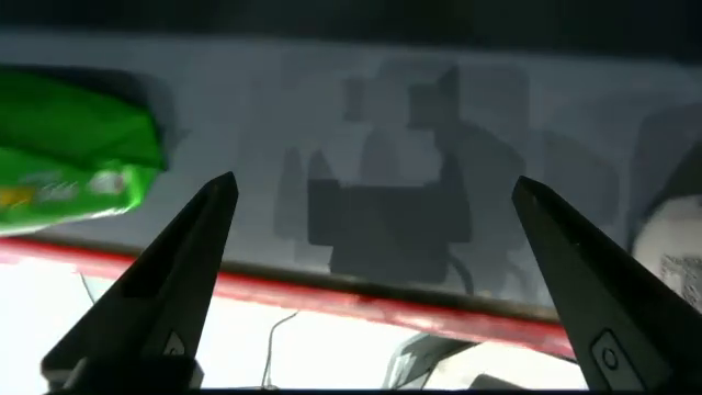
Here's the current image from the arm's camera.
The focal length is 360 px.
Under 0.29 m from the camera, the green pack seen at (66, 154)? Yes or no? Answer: Yes.
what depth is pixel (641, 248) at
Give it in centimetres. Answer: 16.9 cm.
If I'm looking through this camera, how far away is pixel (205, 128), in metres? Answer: 0.211 m.
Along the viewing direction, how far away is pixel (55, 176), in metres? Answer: 0.154 m.
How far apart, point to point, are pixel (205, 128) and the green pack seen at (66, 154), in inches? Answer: 2.8 in.
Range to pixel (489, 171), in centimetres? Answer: 19.1 cm.
